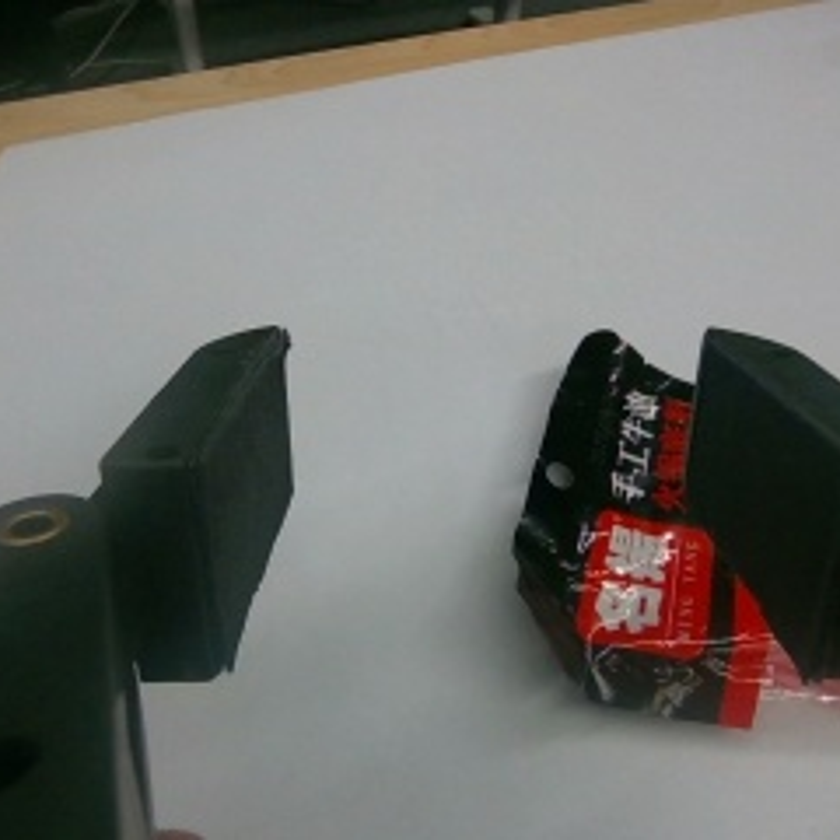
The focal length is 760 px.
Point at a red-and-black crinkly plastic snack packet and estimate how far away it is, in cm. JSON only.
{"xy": [649, 617], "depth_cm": 19.1}
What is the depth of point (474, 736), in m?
0.182
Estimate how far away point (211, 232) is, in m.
0.299
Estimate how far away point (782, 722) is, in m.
0.189
